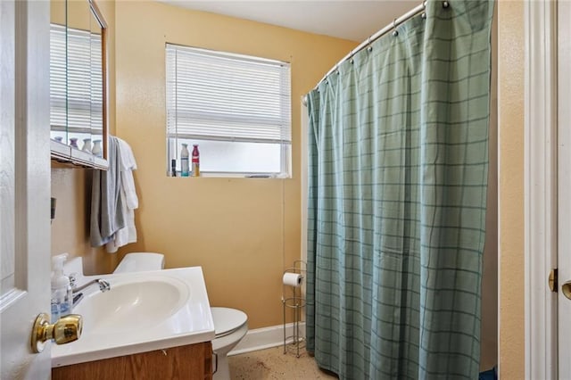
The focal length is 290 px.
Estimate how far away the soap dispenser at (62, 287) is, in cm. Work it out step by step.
Endpoints: (62, 254), (62, 317)
Actual size: about 19.9 cm
Size in pixels = 317 - 254 = 63 px
Depth = focal length * actual size / size in pixels = 290 * 19.9 / 63 = 91.6 cm
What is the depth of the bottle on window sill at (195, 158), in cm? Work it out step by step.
Endpoints: (195, 144), (195, 176)
Actual size: about 22.7 cm
Size in pixels = 176 - 144 = 32 px
Depth = focal length * actual size / size in pixels = 290 * 22.7 / 32 = 205.7 cm
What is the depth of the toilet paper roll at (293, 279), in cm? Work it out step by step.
Endpoints: (282, 279), (302, 279)
Actual size: about 14.3 cm
Size in pixels = 302 - 282 = 20 px
Depth = focal length * actual size / size in pixels = 290 * 14.3 / 20 = 207.3 cm
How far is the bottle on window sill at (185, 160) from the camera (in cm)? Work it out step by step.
Endpoints: (184, 143), (184, 176)
Actual size: about 22.7 cm
Size in pixels = 176 - 143 = 33 px
Depth = focal length * actual size / size in pixels = 290 * 22.7 / 33 = 199.5 cm
